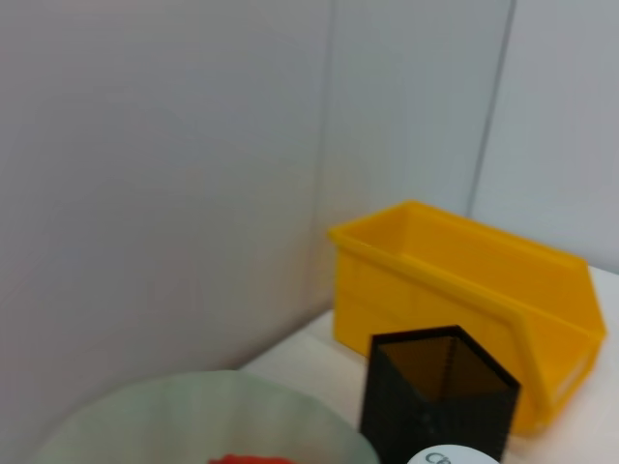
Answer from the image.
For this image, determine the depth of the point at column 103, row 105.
Roughly 34.7 centimeters.

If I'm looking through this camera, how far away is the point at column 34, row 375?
Depth: 37.0 centimeters.

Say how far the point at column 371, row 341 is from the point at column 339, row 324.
Estimated: 17.0 centimeters.

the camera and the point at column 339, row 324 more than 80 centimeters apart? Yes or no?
No.

